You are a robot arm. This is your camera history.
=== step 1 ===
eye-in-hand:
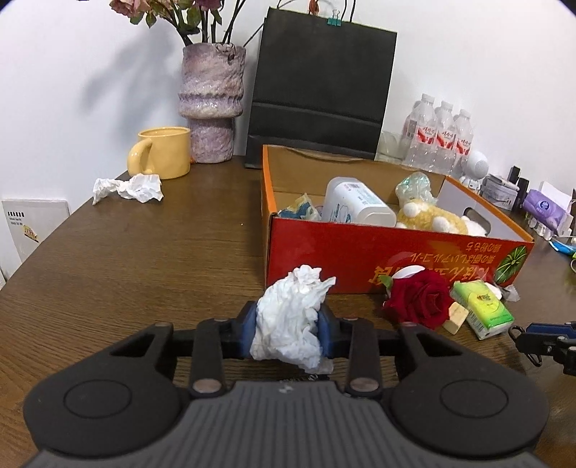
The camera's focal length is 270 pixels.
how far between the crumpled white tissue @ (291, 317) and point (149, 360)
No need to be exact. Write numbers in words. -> Seven centimetres.
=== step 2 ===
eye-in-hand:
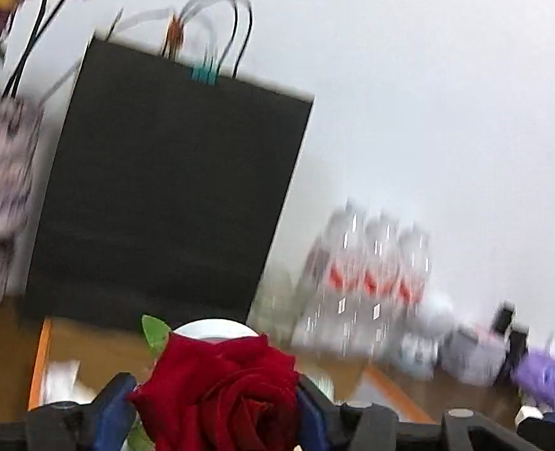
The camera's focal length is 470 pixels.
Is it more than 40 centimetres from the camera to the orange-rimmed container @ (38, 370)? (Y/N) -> N.
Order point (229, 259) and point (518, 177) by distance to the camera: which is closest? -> Point (229, 259).
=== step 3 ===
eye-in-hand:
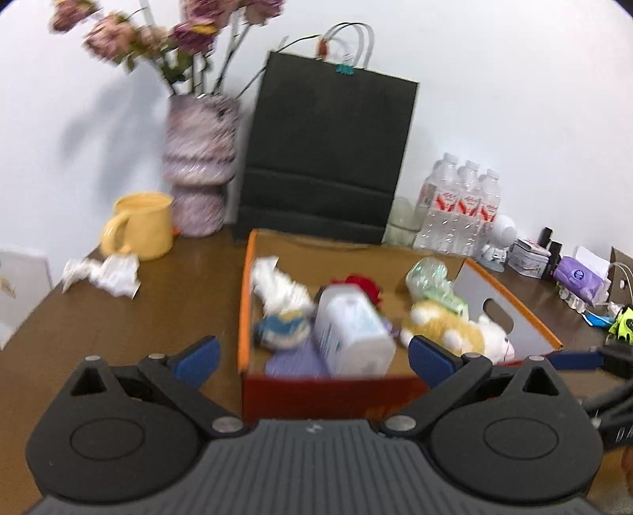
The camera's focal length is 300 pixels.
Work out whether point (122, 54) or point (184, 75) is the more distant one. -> Point (184, 75).
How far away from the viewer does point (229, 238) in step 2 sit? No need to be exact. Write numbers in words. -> Fifty-one centimetres.
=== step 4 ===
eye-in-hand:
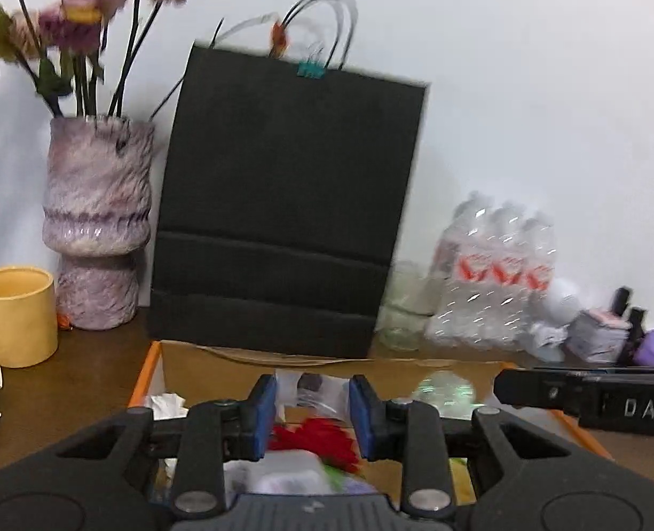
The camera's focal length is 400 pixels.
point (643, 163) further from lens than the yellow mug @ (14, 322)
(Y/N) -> Y.
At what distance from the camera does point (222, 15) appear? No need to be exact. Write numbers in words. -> Forty-three centimetres.
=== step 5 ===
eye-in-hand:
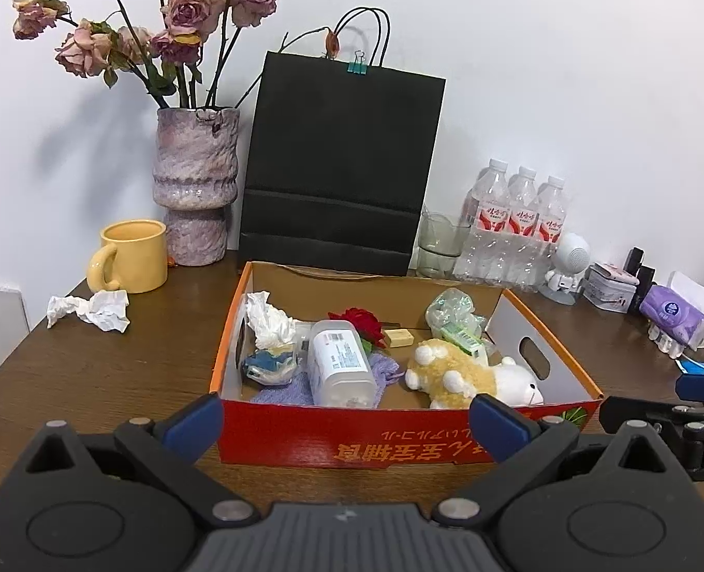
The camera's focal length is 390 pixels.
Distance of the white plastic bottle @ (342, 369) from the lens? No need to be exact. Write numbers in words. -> Twenty-nine centimetres.
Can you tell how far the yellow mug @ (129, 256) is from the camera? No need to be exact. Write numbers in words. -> Forty-four centimetres.
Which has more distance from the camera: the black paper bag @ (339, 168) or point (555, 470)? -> The black paper bag @ (339, 168).
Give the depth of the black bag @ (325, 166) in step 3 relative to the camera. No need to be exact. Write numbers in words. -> Forty-six centimetres.
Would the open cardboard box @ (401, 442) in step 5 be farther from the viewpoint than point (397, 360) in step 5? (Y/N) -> N.
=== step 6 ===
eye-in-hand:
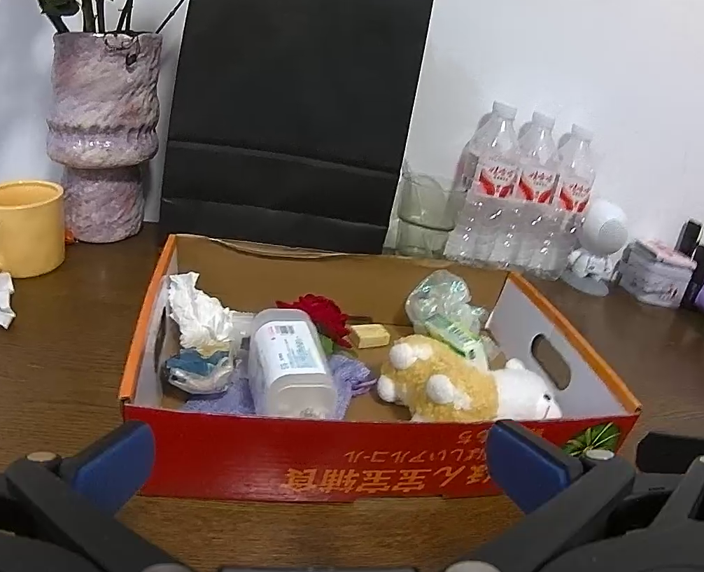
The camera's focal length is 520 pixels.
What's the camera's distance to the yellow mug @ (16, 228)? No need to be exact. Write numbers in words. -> Forty-three centimetres.
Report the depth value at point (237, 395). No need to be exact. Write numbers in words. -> Thirty-five centimetres.
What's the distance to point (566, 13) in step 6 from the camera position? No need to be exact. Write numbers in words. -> Sixty-one centimetres.
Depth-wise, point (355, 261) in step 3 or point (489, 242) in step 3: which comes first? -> Point (355, 261) in step 3.
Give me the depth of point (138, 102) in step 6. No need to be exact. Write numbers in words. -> Fifty centimetres.
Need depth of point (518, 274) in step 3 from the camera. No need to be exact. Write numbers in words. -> Sixty-five centimetres.
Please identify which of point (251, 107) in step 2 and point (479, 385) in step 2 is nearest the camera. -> Point (251, 107) in step 2.
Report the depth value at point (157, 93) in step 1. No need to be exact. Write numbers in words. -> Fifty-one centimetres.
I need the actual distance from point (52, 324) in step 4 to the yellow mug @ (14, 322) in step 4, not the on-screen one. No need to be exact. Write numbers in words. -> Five centimetres.
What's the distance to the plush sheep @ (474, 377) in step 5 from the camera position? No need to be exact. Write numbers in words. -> Thirty-two centimetres.
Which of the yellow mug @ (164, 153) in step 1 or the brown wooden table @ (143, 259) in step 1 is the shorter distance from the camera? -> The brown wooden table.
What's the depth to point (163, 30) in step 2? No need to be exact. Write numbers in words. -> Fifty-one centimetres.
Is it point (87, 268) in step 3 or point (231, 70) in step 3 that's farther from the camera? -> Point (231, 70) in step 3.
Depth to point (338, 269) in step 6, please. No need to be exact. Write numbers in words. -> Forty-seven centimetres.
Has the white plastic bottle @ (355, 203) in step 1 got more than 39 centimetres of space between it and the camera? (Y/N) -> N.
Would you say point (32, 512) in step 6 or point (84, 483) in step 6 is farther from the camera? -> Point (84, 483) in step 6.
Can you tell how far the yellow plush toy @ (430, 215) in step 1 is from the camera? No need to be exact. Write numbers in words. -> Twenty-eight centimetres.
